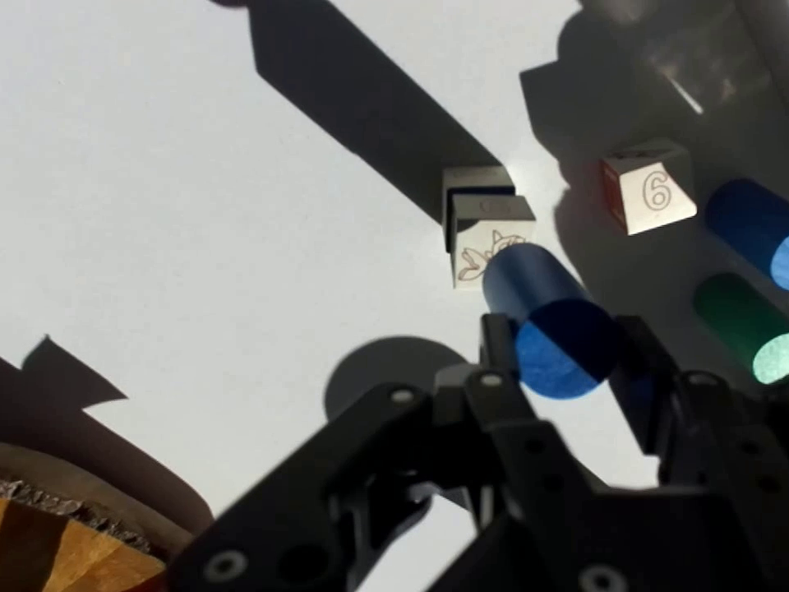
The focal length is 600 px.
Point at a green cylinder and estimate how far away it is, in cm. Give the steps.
Pixel: (754, 329)
Edge pixels: (731, 349), (774, 306)
Size in pixels = √((774 - 731)² + (349 - 306)²) = 61 px
Actual size ≈ 2.7 cm
Depth = focal length · actual size / size in pixels = 600 · 2.7 / 61 = 26.6 cm
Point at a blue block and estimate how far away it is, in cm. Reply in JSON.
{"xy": [528, 278], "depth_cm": 18.2}
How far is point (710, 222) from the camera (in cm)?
28.9
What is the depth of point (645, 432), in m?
0.141
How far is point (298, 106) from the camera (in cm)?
25.6
